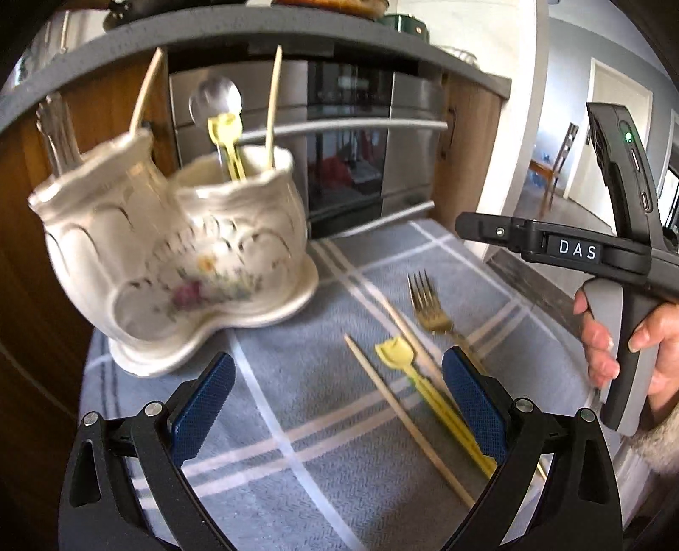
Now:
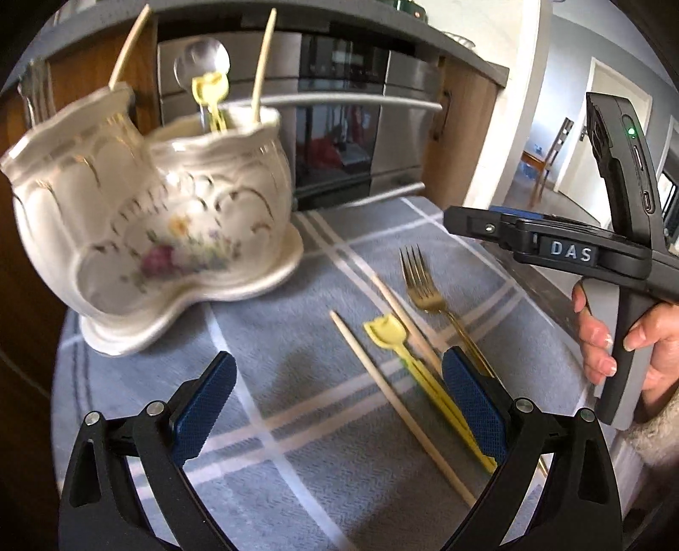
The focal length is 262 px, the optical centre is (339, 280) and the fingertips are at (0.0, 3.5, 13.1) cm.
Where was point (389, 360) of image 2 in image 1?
[397, 379]
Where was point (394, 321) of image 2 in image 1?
[402, 343]
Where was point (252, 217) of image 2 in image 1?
[272, 255]
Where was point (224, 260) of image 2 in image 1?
[247, 293]
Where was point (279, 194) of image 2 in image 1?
[294, 230]
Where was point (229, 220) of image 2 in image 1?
[251, 259]
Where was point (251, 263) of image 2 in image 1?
[271, 293]
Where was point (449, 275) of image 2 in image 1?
[456, 296]
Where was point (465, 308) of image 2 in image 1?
[470, 328]
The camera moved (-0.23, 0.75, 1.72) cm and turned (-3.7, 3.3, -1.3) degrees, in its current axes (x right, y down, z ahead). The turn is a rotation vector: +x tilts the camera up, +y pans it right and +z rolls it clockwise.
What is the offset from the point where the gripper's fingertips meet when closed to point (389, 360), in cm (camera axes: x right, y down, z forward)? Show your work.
Match in image 1: (397, 379)
Lens distortion: too large to triangulate
Estimated depth ≈ 15.9 cm
Right of the camera ≈ 3.1 cm
Down from the camera ≈ 5.1 cm
Offset = (right, down, depth) − fingertips = (3.1, 5.1, 15.9) − (0.0, 3.5, 13.1) = (3.1, 1.6, 2.8) cm
If I closed now, would that point be between the fingertips? no
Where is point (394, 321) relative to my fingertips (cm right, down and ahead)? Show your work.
Match in image 1: (402, 343)
Lens distortion: too large to triangulate
Estimated depth ≈ 17.7 cm
Right of the camera ≈ 3.8 cm
Down from the camera ≈ 2.9 cm
Offset = (right, down, depth) − fingertips = (3.8, 2.9, 17.7) − (0.0, 3.5, 13.1) = (3.8, -0.6, 4.6) cm
If I closed now, would that point be between the fingertips? no
